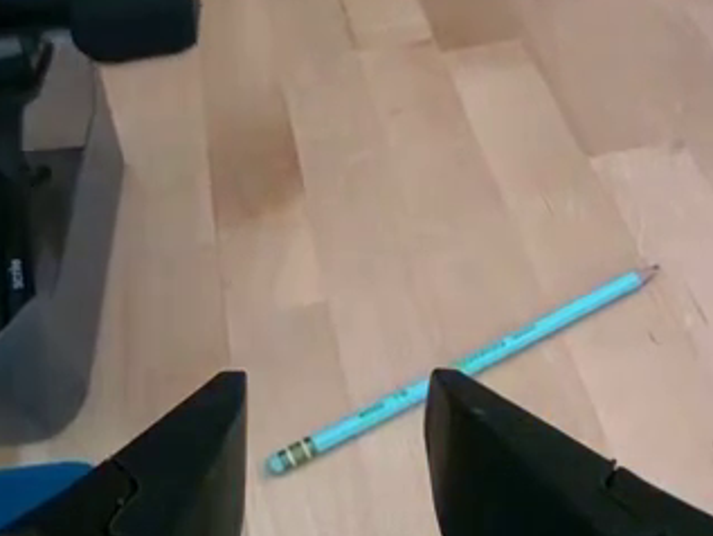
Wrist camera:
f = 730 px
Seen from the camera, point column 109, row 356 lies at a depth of 12.5 in.
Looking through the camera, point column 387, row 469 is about 11.2 in away.
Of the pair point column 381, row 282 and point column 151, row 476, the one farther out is point column 381, row 282.
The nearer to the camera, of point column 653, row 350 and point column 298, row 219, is point column 653, row 350.
